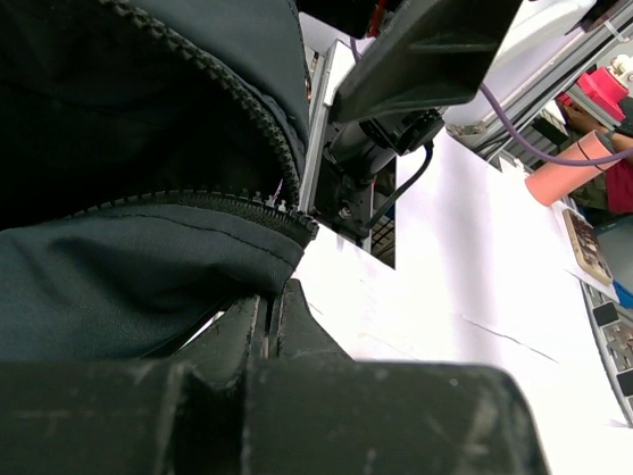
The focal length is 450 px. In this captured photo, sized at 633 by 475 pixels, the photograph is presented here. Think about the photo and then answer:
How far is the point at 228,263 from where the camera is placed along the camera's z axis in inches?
4.34

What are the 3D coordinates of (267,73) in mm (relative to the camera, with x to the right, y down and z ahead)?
(-13, -44, 120)

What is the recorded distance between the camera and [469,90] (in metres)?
0.20

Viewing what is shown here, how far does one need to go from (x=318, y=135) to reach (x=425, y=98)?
343 mm

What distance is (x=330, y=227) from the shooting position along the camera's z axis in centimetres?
45.3

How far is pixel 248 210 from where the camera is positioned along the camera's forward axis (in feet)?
0.38

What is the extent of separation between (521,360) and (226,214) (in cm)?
50.5

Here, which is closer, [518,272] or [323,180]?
[323,180]

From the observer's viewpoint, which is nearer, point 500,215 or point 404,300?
point 404,300

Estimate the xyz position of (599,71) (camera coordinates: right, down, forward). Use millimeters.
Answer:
(826, -487, 1336)

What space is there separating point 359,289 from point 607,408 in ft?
1.29

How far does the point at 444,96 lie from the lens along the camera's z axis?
193mm

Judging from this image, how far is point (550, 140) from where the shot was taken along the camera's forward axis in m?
1.06

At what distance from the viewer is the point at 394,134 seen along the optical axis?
0.43 m

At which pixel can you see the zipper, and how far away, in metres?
[211, 201], 0.116 metres

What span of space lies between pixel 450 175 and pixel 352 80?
56.5cm

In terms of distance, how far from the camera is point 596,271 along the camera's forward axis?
77.0cm

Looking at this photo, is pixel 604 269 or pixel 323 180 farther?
pixel 604 269
